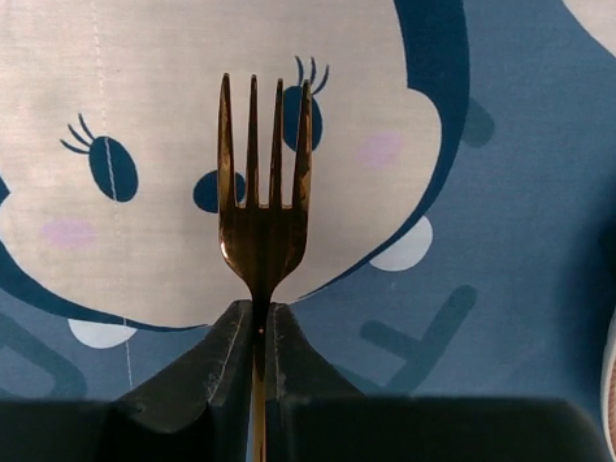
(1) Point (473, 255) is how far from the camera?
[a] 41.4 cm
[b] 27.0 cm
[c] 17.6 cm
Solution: [c]
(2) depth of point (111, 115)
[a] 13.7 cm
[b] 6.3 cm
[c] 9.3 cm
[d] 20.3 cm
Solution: [a]
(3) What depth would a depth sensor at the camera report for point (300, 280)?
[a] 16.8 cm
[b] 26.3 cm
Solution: [a]
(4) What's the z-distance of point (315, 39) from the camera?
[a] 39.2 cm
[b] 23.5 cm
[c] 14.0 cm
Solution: [c]
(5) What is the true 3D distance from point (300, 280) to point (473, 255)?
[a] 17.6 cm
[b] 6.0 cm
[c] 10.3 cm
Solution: [b]
